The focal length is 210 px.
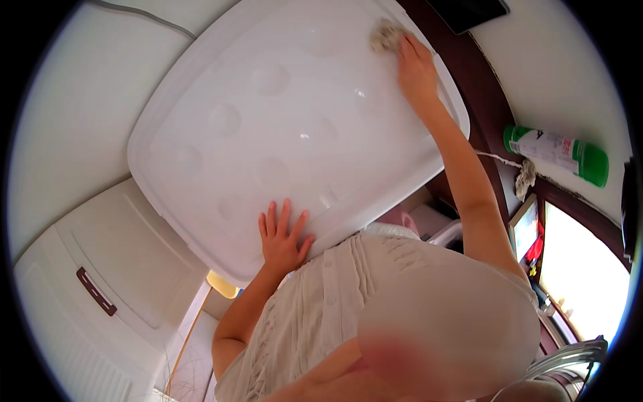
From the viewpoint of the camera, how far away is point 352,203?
439 mm

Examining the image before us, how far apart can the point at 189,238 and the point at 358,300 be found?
0.456 metres

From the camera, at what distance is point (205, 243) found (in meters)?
0.468

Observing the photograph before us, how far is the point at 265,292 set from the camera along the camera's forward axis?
1.373 ft

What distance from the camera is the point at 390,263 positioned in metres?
0.298

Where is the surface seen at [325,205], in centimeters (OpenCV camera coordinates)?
(0.3, -0.7, 43.7)

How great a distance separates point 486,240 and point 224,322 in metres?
0.496

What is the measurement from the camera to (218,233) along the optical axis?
45.4cm

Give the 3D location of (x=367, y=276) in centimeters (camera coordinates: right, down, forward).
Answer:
(6.6, 10.3, 29.5)

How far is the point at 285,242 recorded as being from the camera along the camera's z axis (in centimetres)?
43.6

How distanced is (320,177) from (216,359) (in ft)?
1.455

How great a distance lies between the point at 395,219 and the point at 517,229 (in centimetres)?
45.3

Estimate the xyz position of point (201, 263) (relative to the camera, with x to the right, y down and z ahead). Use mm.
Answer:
(-374, 169, 534)

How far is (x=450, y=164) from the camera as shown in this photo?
0.316 metres

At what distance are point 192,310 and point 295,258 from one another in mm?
1252

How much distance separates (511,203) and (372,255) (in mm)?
532

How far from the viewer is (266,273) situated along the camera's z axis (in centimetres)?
44.3

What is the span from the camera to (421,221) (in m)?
1.222
